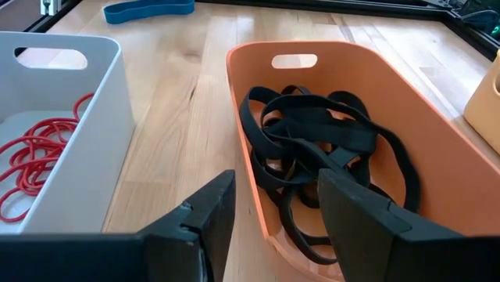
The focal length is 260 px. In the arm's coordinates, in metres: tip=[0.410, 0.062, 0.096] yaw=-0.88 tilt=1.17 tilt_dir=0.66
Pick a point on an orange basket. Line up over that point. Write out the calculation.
Orange basket: pixel (458, 175)
Spot straight below the gripper: (254, 267)
Gap right in the image ≈ 0.135 m
Gap up in the image ≈ 0.041 m
Image right, in the arm's axes = (cos(yaw), sin(yaw)) = (cos(-0.88), sin(-0.88)) = (0.637, -0.771)
Image up, in the arm's axes = (-sin(yaw), cos(yaw)) = (0.771, 0.637)
Move = gap right × image right + gap up × image up = 0.135 × (0.637, -0.771) + 0.041 × (0.771, 0.637) = (0.118, -0.078) m
Target = tip + move = (0.410, 0.062) + (0.118, -0.078) = (0.528, -0.016) m
Length of the move = √(0.118² + (-0.078)²) = 0.141 m
Lined up before the move (within 0.02 m)? 0.141 ≥ 0.02, so no
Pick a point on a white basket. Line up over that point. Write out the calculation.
White basket: pixel (41, 92)
Spot straight below the gripper: (254, 267)
Gap right in the image ≈ -0.206 m
Gap up in the image ≈ 0.140 m
Image right, in the arm's axes = (cos(yaw), sin(yaw)) = (cos(-0.88), sin(-0.88)) = (0.637, -0.771)
Image up, in the arm's axes = (-sin(yaw), cos(yaw)) = (0.771, 0.637)
Move = gap right × image right + gap up × image up = -0.206 × (0.637, -0.771) + 0.140 × (0.771, 0.637) = (-0.023, 0.248) m
Target = tip + move = (0.410, 0.062) + (-0.023, 0.248) = (0.387, 0.310) m
Length of the move = √((-0.023)² + 0.248²) = 0.249 m
Lined up before the move (within 0.02 m)? 0.249 ≥ 0.02, so no
